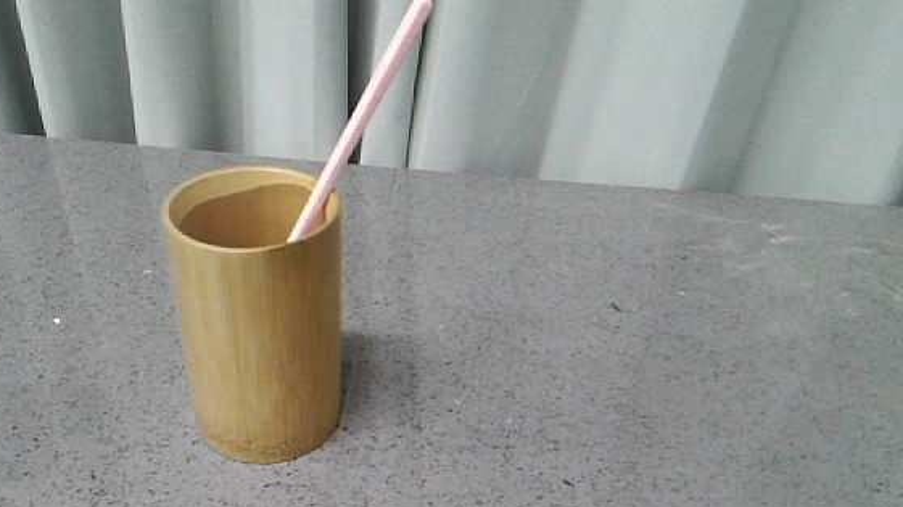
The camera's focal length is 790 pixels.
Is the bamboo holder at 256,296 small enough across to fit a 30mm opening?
No.
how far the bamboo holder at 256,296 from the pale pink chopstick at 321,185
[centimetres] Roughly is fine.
6cm.
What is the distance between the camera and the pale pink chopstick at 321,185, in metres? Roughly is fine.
0.37m.
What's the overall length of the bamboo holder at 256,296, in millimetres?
147mm.
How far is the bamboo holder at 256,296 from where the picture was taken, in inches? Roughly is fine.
13in.
